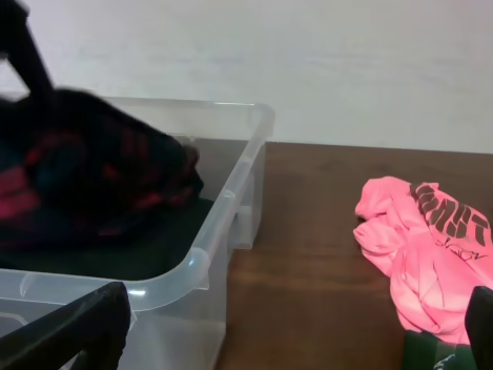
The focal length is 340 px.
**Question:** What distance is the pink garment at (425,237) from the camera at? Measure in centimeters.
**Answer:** 33.1cm

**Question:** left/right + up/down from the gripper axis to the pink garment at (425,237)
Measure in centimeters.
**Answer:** right: 12.3cm; down: 11.0cm

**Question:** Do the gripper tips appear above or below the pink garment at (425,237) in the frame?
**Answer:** below

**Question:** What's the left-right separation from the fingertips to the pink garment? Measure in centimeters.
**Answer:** right: 12.3cm

